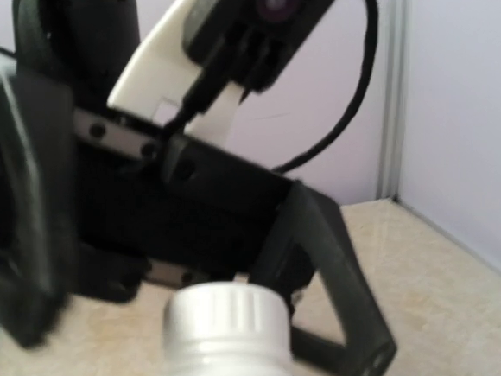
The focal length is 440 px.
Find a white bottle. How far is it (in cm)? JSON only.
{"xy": [227, 353], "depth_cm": 8.2}
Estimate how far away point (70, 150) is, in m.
0.100
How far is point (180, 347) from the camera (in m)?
0.086
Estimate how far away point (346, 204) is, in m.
0.908
